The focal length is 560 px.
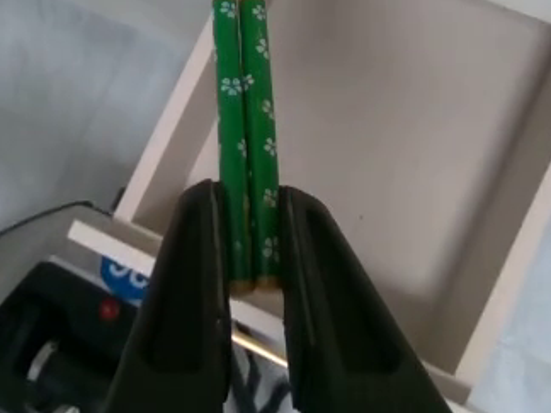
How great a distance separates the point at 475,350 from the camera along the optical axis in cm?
51.9

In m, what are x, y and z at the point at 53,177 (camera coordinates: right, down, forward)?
(-0.426, -0.055, 1.025)

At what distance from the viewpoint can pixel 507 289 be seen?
0.525 meters

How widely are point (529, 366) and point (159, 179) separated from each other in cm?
73.9

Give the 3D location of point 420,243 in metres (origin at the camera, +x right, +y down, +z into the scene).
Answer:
(0.165, 0.044, 0.665)

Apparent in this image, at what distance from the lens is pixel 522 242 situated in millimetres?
525

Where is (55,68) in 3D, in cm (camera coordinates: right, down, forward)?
(-43.1, -27.0, 104.8)

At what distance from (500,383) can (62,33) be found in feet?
3.355

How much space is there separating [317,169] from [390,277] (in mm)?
153

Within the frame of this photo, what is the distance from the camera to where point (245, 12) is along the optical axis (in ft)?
0.541

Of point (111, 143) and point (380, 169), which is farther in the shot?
point (111, 143)

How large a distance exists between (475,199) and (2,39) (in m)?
0.928

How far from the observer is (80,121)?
3.395 feet

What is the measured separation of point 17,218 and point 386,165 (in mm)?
722

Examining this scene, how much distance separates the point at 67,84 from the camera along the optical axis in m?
1.044

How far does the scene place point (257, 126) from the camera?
0.153 metres

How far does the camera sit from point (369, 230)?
0.672 metres

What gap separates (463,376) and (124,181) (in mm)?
705

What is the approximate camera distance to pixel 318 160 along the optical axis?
0.673 meters

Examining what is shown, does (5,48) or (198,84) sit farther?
(5,48)

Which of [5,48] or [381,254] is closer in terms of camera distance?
[381,254]
